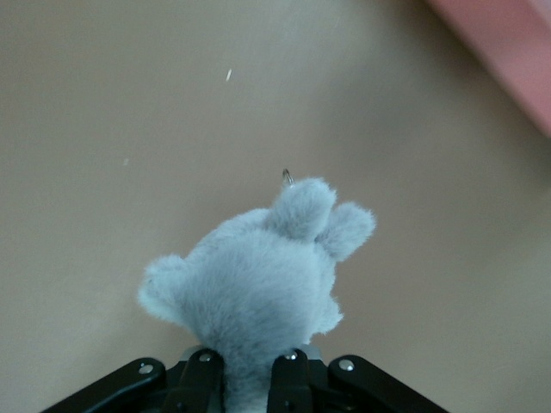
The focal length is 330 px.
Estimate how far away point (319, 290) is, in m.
0.133
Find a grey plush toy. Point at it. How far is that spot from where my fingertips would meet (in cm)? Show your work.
Where the fingertips would meet: at (255, 329), depth ≈ 16.4 cm
Grey plush toy: at (255, 279), depth ≈ 12.2 cm
Ahead = object depth − fingertip depth = 12.2 − 16.4 = -4.2 cm
Right of the fingertips ≈ 0.3 cm
Down from the fingertips ≈ -3.4 cm
Total distance = √(ahead² + right² + down²) = √((-4.2)² + 0.3² + (-3.4)²) = 5.4 cm
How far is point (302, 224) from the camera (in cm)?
13.5
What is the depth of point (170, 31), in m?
0.305
